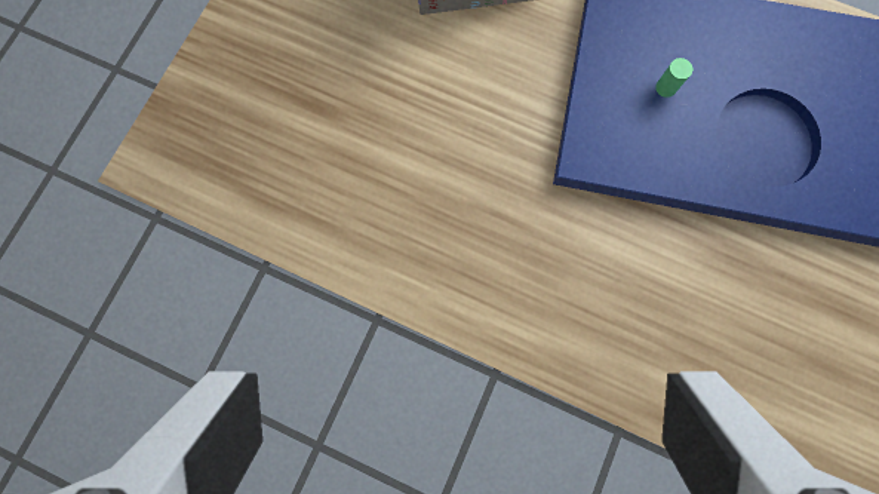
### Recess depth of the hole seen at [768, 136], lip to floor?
7mm

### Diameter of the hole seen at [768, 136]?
44mm

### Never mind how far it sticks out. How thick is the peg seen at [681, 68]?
9mm

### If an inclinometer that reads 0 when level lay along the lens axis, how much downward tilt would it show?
80 deg

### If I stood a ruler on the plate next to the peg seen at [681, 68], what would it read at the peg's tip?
18mm

